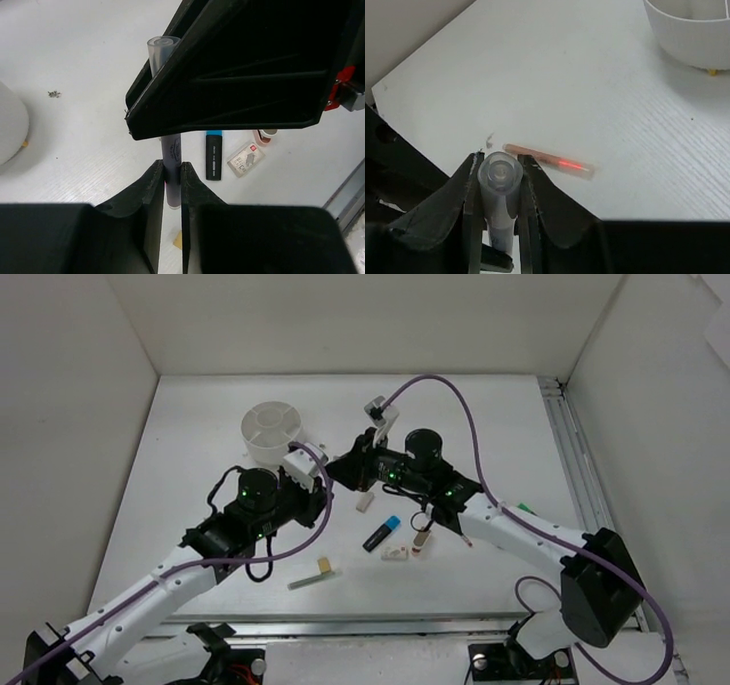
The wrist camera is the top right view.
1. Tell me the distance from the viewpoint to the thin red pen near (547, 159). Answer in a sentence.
The estimated depth of the thin red pen near (547, 159) from the camera is 444 mm.
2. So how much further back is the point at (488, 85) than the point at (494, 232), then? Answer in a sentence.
The camera's distance to the point at (488, 85) is greater than its distance to the point at (494, 232) by 390 mm.
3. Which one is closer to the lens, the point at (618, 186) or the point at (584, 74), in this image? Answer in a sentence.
Of the point at (618, 186) and the point at (584, 74), the camera is closer to the point at (618, 186).
